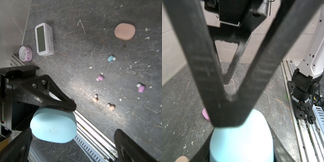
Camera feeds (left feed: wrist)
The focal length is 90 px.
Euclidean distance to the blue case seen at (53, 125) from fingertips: 27 mm.
